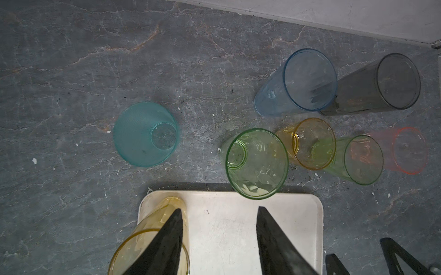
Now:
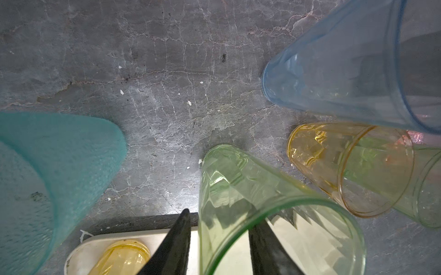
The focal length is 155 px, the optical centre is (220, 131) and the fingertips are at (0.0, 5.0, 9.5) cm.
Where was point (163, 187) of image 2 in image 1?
[196, 164]
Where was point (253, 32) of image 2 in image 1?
[247, 78]
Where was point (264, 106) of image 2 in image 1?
[256, 117]
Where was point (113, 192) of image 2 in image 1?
[168, 164]
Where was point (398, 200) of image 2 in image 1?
[330, 163]
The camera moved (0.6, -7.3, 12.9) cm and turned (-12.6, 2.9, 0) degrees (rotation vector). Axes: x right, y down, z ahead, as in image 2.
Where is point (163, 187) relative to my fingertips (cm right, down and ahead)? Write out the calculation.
Match in image 1: (196, 164)
Lens distortion: small
Without the rotation = (196, 164) rotated by (12.6, -2.9, 0) degrees = (188, 130)
Parallax in y = 130 - 187 = -57 px
Pixels from centre = 130 - 131 = -1 px
Depth = (focal length * move down - pixels from centre * move ahead) / parallax = (155 * (-7.3) - (-1) * 12.9) / (-57) = (-1131.5 - (-12.9)) / (-57) = -1118.6 / (-57) = 19.6 cm
Right of the camera ≈ -7.2 cm
Down from the camera ≈ 6.7 cm
From the fingertips = (right, down, depth) - fingertips = (-7.2, 6.7, 19.6) - (0.0, 5.0, 9.5) = (-7.2, 1.7, 10.1) cm
Between the fingers? no
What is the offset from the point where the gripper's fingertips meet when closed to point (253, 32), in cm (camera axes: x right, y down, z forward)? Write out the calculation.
Match in image 1: (247, 78)
Lens distortion: small, but non-square pixels can throw off triangulation
Estimated depth ≈ 18.5 cm
Right of the camera ≈ 4.0 cm
Down from the camera ≈ -11.1 cm
From the fingertips = (right, down, depth) - fingertips = (4.0, -11.1, 18.5) - (0.0, 5.0, 9.5) = (4.0, -16.1, 9.0) cm
Between the fingers? no
